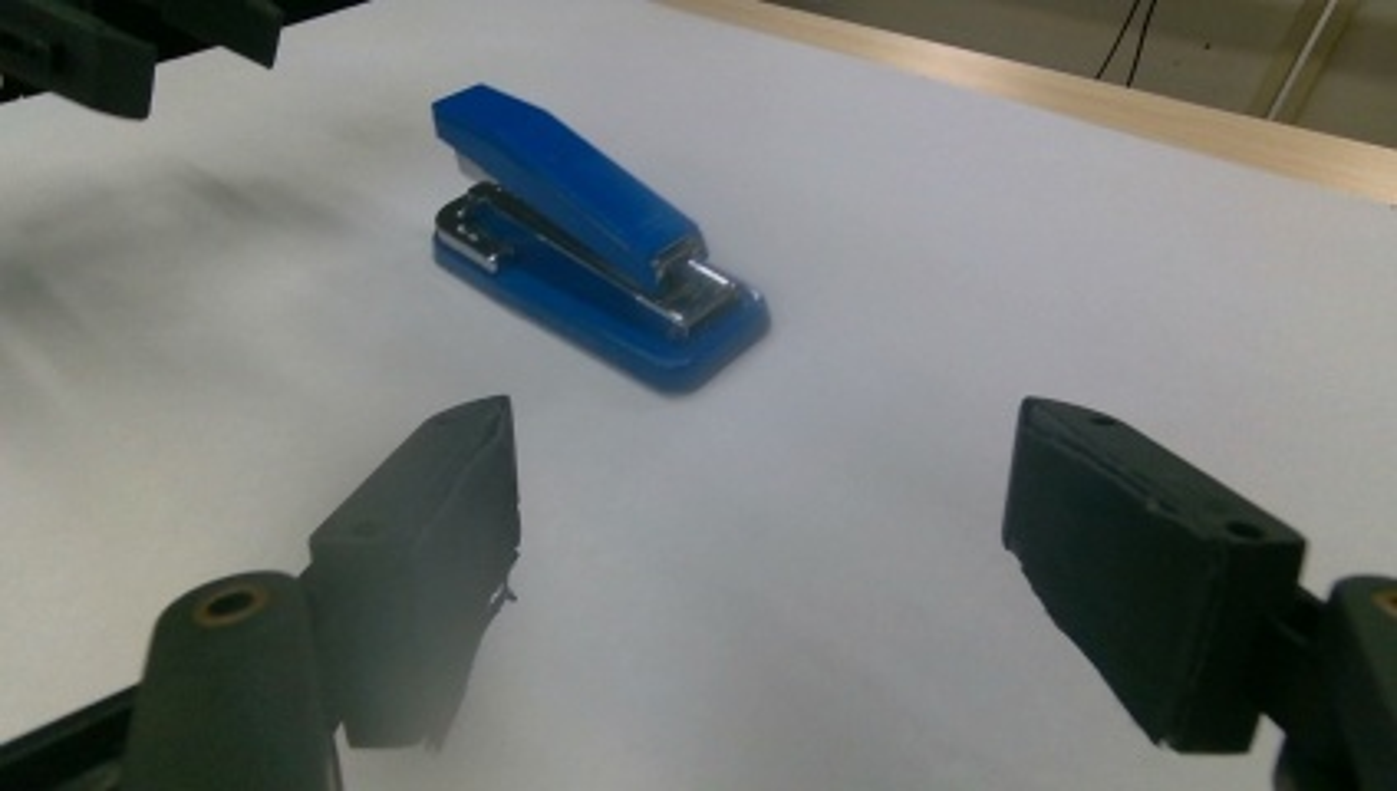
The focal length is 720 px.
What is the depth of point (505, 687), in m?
0.155
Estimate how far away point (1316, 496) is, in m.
0.178
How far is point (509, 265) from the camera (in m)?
0.250
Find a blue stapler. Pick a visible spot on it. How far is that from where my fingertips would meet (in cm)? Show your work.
Where the fingertips would meet: at (754, 436), depth: about 11.2 cm
Blue stapler: at (561, 235), depth: about 24.0 cm
Ahead = object depth - fingertip depth = 24.0 - 11.2 = 12.8 cm
Right of the fingertips: about -5.4 cm
Down from the fingertips: about -6.0 cm
Distance = sqrt(ahead^2 + right^2 + down^2) = sqrt(12.8^2 + (-5.4)^2 + (-6.0)^2) = 15.1 cm
